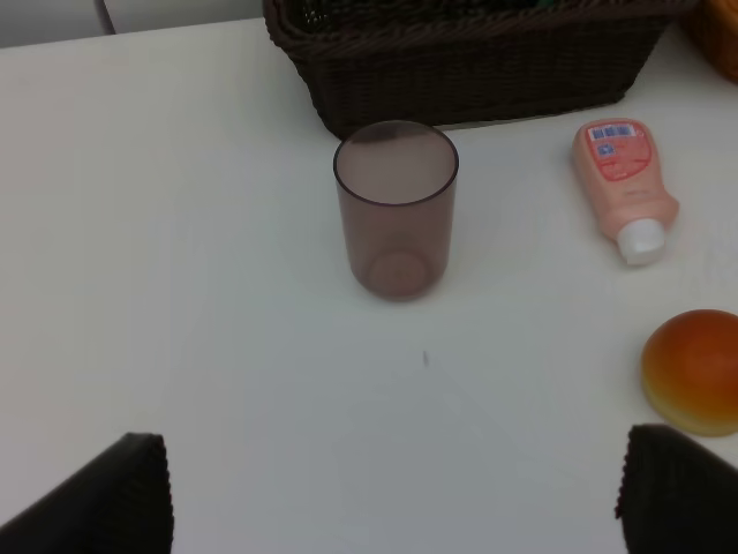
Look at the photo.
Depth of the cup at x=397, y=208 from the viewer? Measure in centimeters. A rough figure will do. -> approx. 36 cm
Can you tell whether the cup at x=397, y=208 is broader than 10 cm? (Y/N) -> N
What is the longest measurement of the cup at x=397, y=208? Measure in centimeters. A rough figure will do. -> approx. 11 cm
